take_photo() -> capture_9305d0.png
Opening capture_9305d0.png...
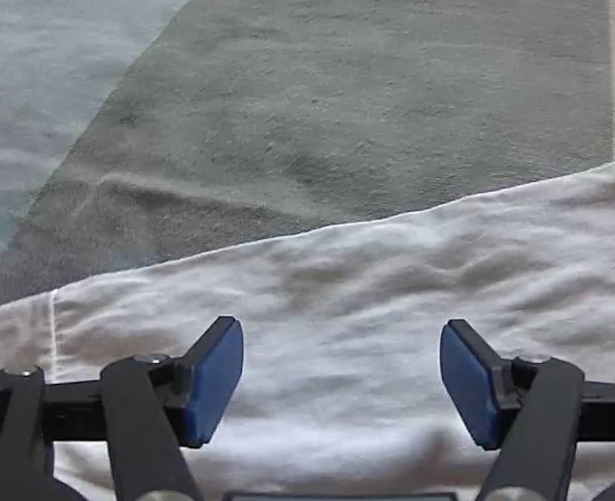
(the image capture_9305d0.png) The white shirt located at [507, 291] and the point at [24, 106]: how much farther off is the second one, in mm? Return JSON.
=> {"result_mm": 104}
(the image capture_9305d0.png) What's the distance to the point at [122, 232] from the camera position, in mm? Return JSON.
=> {"result_mm": 232}
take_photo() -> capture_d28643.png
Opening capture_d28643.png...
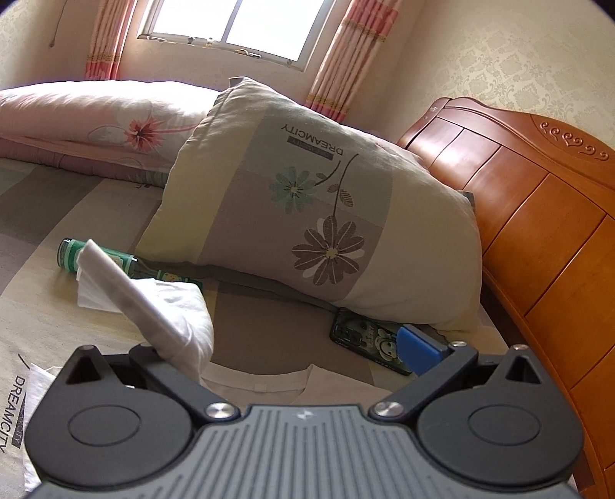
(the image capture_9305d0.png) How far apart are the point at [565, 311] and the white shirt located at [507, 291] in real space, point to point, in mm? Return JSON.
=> {"result_mm": 21}
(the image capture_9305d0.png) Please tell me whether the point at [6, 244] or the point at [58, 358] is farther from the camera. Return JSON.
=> {"result": "point at [6, 244]"}
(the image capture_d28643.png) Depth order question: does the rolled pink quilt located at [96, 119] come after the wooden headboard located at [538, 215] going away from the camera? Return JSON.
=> {"result": false}
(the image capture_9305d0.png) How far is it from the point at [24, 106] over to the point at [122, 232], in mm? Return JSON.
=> {"result_mm": 123}
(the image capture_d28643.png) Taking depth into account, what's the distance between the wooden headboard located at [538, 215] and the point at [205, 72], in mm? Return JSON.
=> {"result_mm": 2269}
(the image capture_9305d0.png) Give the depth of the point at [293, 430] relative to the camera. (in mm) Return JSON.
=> {"result_mm": 174}
